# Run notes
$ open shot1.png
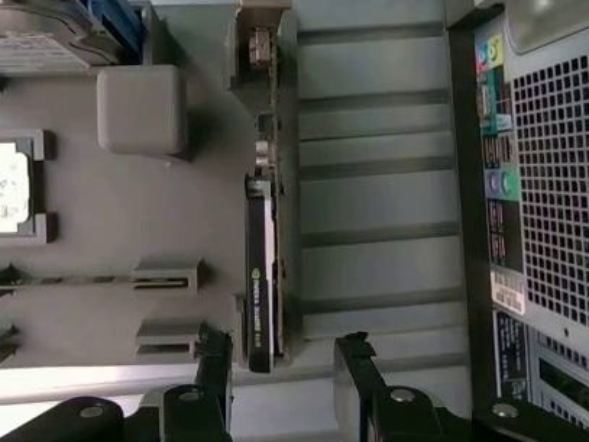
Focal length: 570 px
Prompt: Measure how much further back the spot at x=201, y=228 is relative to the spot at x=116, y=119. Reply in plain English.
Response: Estimated 14.7 cm.

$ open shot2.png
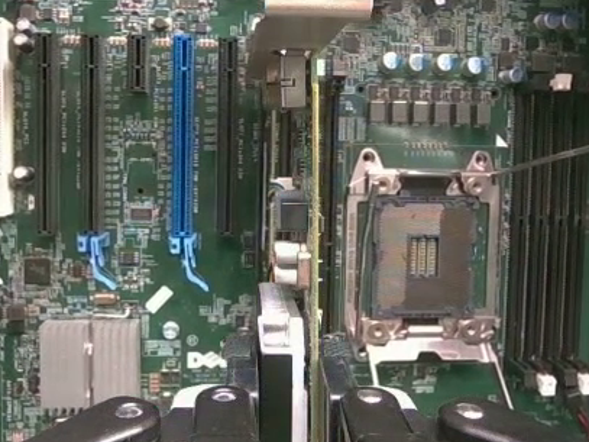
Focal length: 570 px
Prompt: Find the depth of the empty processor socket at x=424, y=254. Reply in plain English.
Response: I'd say 28.2 cm.

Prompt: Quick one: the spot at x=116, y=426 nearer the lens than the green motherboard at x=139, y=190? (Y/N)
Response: Y

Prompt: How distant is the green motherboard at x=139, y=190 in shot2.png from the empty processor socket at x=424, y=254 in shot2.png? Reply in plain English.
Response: Estimated: 13.9 cm.

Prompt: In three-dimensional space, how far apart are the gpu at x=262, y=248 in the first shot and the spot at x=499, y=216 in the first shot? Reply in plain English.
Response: Looks like 13.9 cm.

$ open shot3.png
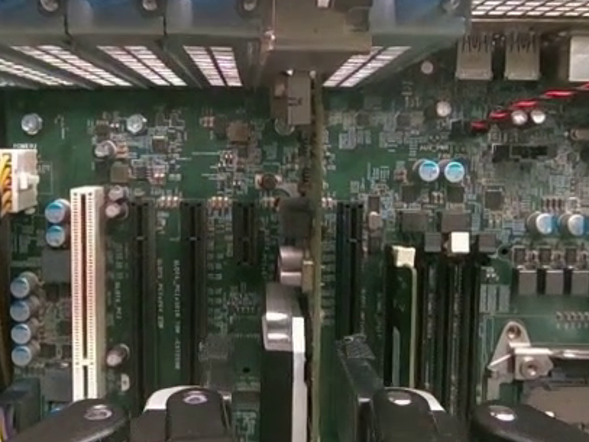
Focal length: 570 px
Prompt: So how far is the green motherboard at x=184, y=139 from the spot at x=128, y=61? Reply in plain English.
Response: I get 7.6 cm.

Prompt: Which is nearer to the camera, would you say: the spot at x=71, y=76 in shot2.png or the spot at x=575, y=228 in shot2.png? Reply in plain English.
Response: the spot at x=71, y=76 in shot2.png

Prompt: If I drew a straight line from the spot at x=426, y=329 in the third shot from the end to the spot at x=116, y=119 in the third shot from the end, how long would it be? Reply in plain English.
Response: My estimate is 23.8 cm.

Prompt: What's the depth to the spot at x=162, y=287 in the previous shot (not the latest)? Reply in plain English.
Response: The camera is 26.5 cm from the spot at x=162, y=287 in the previous shot (not the latest).

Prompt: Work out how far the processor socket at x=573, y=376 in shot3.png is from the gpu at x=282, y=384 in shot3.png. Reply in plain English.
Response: About 14.2 cm apart.

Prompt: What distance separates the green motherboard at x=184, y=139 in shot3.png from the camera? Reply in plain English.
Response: 22.2 cm from the camera.

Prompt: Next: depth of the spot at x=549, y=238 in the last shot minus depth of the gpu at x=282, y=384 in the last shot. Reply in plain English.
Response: The spot at x=549, y=238 in the last shot is 7.6 cm farther back.

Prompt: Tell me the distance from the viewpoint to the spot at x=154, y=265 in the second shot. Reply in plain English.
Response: 26.4 cm.

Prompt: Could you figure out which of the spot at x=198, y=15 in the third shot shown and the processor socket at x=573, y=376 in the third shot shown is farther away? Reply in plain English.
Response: The processor socket at x=573, y=376 in the third shot shown is more distant.

